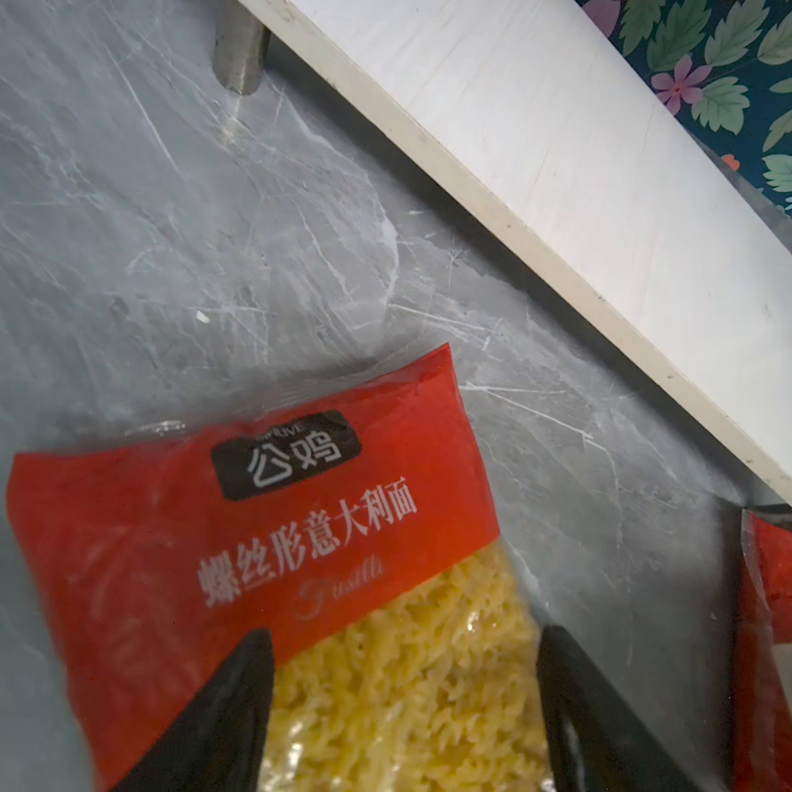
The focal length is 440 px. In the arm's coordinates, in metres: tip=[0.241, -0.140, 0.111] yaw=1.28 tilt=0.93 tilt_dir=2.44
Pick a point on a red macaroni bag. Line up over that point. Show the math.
Red macaroni bag: at (282, 549)
Where the gripper would land: (325, 631)
Offset right in the picture ≈ -0.015 m
Offset up in the picture ≈ 0.023 m
Picture right, in the arm's axes = (cos(yaw), sin(yaw)) = (cos(1.28), sin(1.28)) = (0.287, 0.958)
Picture up, in the arm's axes = (-sin(yaw), cos(yaw)) = (-0.958, 0.287)
Move = offset right × picture right + offset up × picture up = -0.015 × (0.287, 0.958) + 0.023 × (-0.958, 0.287) = (-0.026, -0.008) m
Goal = tip + move = (0.241, -0.140) + (-0.026, -0.008) = (0.215, -0.148) m
Length of the move = √((-0.026)² + (-0.008)²) = 0.027 m
Lined up before the move (within 0.02 m)? 0.027 ≥ 0.02, so no
